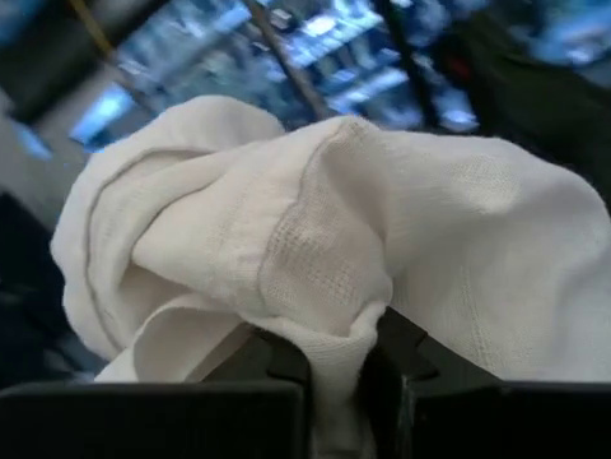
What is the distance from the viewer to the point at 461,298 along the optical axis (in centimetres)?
10.0

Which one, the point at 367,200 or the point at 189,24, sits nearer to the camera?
the point at 367,200

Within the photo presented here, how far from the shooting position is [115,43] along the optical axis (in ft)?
10.260

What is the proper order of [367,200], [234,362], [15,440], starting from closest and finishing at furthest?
[15,440] < [234,362] < [367,200]

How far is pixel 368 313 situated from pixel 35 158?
407.4 cm

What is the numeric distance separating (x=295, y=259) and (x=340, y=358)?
20mm

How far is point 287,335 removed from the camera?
7.4cm

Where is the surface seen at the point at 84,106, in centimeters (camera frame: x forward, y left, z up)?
(326.0, 178.8, 99.4)

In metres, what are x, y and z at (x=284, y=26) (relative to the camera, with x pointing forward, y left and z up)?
(2.998, 0.156, 1.479)

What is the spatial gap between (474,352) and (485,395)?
63 millimetres

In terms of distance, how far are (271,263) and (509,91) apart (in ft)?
2.153

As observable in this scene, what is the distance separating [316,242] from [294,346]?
0.066 ft

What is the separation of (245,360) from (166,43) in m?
3.595

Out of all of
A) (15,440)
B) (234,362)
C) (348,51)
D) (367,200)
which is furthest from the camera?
(348,51)

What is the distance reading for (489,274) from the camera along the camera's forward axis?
0.101m

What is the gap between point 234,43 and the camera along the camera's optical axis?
10.438 ft

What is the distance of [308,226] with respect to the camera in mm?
80

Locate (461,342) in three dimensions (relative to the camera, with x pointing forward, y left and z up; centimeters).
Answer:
(9.8, -3.7, -2.7)

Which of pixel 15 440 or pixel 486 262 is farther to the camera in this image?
pixel 486 262

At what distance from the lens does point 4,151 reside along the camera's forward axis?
3.217 meters

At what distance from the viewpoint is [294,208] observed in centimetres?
8.0

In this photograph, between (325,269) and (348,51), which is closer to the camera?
(325,269)

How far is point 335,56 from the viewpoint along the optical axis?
120.47 inches
